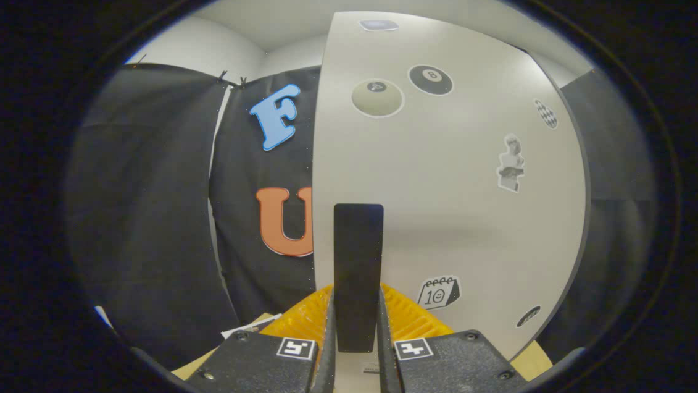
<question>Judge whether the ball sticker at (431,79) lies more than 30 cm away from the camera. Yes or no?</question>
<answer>No</answer>
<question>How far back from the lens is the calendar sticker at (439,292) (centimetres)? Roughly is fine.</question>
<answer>16 cm</answer>
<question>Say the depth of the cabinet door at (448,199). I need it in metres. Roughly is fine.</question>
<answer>0.16 m</answer>
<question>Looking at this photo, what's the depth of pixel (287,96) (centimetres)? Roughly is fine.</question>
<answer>89 cm</answer>
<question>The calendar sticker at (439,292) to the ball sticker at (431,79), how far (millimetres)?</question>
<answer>251 mm</answer>
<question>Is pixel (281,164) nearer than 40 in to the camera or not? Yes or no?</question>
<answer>Yes</answer>
